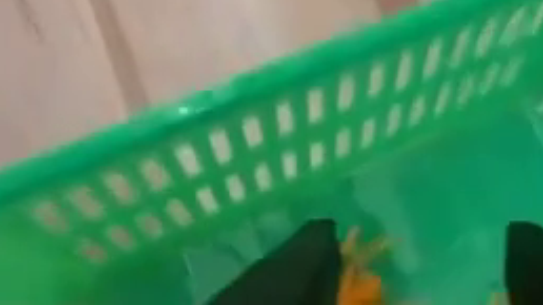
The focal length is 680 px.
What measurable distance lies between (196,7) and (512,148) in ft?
0.31

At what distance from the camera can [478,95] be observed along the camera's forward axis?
0.17 m

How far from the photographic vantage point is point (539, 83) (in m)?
0.17

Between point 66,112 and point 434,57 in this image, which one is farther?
point 66,112

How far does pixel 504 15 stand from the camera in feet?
0.47

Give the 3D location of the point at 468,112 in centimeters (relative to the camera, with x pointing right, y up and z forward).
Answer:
(5.2, 1.1, 17.5)

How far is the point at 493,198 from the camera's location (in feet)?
0.57

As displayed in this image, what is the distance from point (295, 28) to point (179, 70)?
0.03 metres

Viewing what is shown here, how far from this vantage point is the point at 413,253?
17.1 centimetres

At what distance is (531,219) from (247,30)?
0.09m

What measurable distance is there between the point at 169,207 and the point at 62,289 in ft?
0.10

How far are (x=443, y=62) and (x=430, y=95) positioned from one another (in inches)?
0.55

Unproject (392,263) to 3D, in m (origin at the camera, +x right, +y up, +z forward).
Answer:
(0.031, -0.028, 0.170)

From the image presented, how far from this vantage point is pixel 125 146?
0.407 ft

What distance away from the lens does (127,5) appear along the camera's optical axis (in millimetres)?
192

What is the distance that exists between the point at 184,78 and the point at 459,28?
0.258 ft

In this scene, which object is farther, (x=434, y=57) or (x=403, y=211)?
(x=403, y=211)

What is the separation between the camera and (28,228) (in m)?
0.13

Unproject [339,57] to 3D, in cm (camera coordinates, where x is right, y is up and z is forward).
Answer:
(1.3, 1.8, 12.9)

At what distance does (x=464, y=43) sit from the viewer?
0.472ft
